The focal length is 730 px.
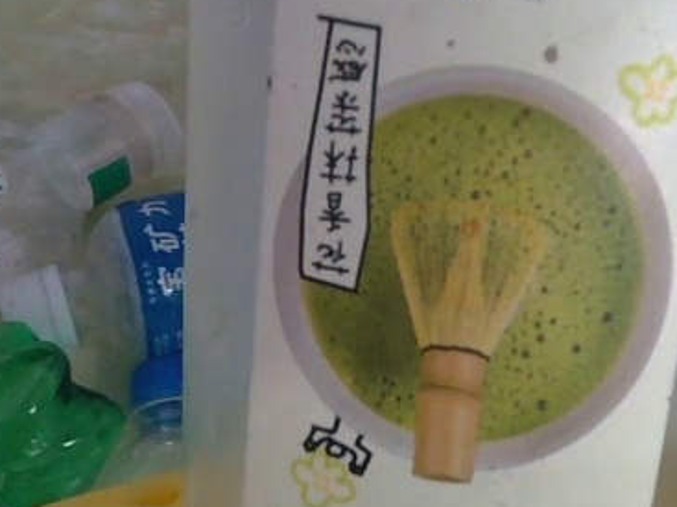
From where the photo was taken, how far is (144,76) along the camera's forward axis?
0.38 meters

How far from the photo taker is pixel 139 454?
0.27 m

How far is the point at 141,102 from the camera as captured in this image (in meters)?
0.31

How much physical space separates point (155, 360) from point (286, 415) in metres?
0.22

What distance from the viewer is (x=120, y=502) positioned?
0.254 ft

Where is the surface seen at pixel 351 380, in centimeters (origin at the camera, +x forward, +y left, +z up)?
(5.7, -0.1, -1.0)

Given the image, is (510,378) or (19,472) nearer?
(510,378)

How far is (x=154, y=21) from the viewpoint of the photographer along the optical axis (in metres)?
0.40

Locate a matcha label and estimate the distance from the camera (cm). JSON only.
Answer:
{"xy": [471, 260], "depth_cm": 5.3}

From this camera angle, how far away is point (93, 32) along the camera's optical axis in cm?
38.4

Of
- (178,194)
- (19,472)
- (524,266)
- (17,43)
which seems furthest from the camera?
(17,43)

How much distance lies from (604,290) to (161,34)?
38.0 cm

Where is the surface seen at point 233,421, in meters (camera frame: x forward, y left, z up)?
(0.060, 0.008, -0.013)

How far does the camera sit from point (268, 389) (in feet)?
0.19

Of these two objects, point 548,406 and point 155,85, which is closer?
point 548,406

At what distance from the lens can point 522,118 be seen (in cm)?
5.1

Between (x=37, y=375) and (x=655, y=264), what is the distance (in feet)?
0.72

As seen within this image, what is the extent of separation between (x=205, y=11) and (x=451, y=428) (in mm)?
37
